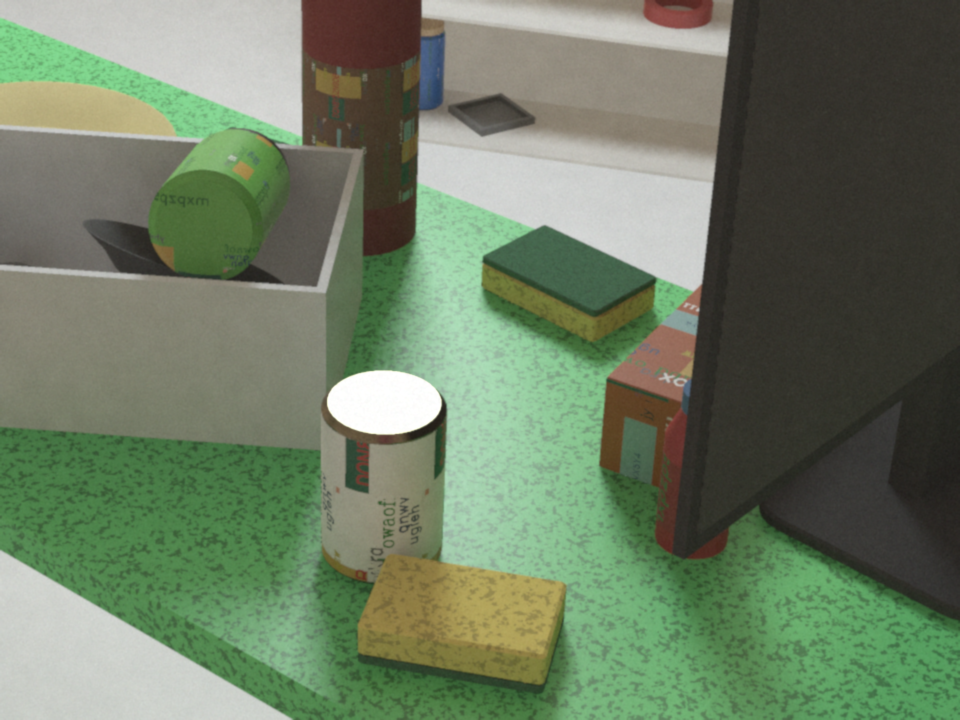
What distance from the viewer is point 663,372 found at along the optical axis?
1339 millimetres

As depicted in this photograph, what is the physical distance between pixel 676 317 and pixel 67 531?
0.421 m

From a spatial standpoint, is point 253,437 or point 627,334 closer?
point 253,437

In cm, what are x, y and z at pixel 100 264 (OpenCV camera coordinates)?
(-27.8, -7.0, 153.5)

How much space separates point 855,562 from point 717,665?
0.427ft

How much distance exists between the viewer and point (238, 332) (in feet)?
4.358

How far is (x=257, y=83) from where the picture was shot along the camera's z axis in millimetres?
3577

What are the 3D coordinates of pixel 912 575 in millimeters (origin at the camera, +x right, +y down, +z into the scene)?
(262, 130, 1268)

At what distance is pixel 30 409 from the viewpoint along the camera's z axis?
1372mm

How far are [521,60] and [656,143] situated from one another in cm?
38.8

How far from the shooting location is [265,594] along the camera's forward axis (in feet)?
4.084

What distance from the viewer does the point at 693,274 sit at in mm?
3083

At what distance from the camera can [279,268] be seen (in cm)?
152.6

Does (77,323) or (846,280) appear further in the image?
(77,323)

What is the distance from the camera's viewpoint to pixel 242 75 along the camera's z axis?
11.818 feet

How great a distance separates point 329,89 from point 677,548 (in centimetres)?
56.6

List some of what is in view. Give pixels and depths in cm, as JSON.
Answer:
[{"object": "can", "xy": [381, 472], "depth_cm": 120.7}]

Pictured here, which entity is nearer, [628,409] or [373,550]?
[373,550]
